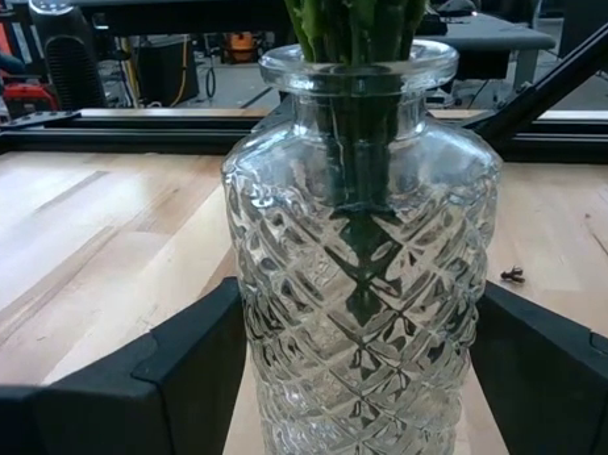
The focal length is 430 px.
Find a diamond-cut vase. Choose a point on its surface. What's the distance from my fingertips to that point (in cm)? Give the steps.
Where the fingertips would meet: pixel (358, 297), depth: about 11.0 cm
Diamond-cut vase: pixel (359, 183), depth: about 7.2 cm
Forward = object depth - fingertip depth = 7.2 - 11.0 = -3.8 cm
Right of the fingertips: about -0.3 cm
Down from the fingertips: about -2.6 cm
Straight-line distance = sqrt(forward^2 + right^2 + down^2) = sqrt((-3.8)^2 + (-0.3)^2 + (-2.6)^2) = 4.6 cm
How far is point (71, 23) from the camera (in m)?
0.586
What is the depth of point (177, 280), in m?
0.242
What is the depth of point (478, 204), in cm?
7.7
